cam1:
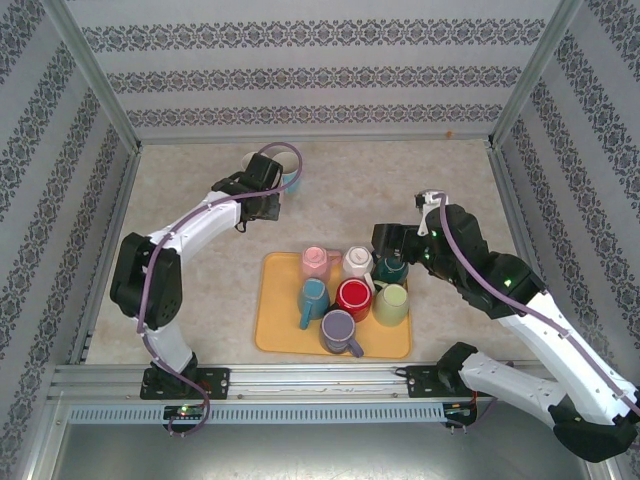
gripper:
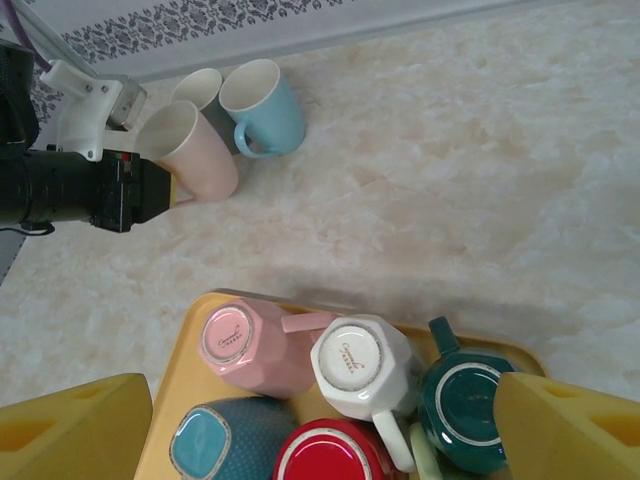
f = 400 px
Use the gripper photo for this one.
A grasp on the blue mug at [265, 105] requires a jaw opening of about 8 centimetres.
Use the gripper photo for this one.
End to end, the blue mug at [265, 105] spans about 12 centimetres.
